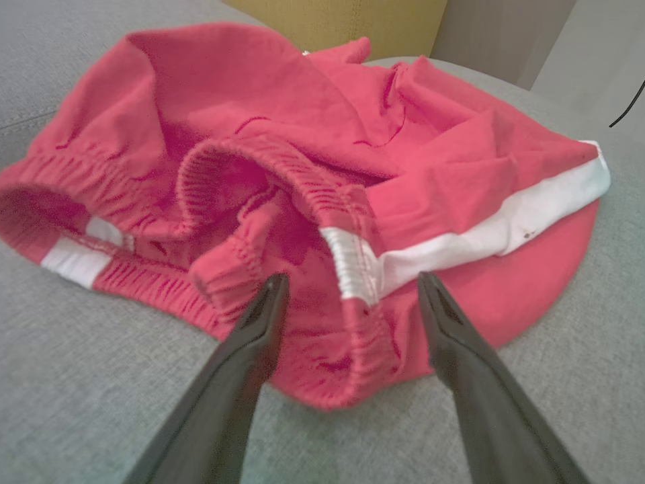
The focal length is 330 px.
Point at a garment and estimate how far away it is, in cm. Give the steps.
Location: (426, 197)
Endpoints: (76, 85), (537, 317)
Span in pixels = √((537 − 76)² + (317 − 85)²) = 516 px
True span ≈ 20.3 cm
Depth = focal length × true span / span in pixels = 330 × 20.3 / 516 = 13.0 cm
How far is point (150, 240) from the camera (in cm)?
12.1
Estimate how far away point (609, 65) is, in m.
0.723
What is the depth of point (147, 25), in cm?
36.8
